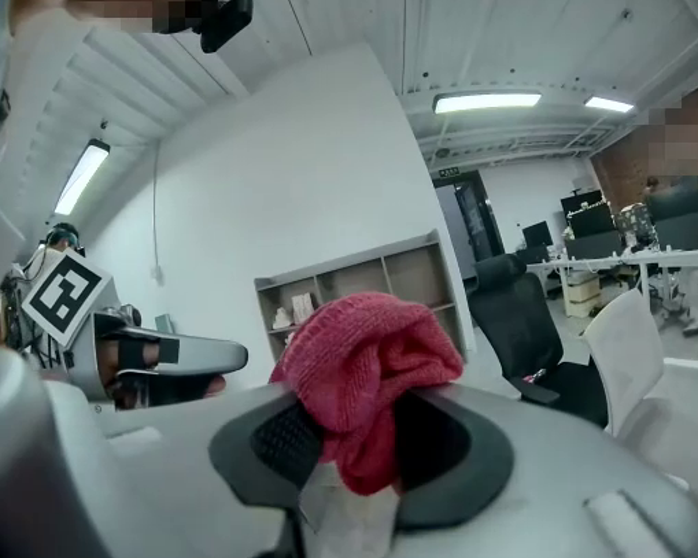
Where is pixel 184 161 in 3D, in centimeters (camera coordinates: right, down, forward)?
(-129.8, -90.0, 124.8)

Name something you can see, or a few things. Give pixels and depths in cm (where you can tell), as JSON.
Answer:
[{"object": "cloth", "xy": [369, 372]}, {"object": "shelf", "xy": [364, 284], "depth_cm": 100.7}]

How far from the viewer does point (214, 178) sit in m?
1.181

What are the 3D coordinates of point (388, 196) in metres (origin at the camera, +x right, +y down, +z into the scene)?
(0.198, -0.414, 0.983)

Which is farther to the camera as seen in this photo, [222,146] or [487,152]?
[487,152]

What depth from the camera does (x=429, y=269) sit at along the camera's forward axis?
3.118 feet

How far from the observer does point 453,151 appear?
2831mm

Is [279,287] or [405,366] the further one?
[279,287]

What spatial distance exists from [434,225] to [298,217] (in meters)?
0.701

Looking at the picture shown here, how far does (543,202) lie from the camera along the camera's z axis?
300.7 centimetres

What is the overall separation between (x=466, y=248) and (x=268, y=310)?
3.693 meters

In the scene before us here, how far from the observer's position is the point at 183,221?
122.8cm

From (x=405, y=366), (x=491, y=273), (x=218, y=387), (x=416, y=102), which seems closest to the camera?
(x=405, y=366)

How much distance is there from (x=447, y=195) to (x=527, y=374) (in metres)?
3.586

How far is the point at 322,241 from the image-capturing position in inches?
41.01

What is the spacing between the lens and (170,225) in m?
1.254

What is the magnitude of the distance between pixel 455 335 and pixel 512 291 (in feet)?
1.563

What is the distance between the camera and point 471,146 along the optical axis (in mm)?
2705
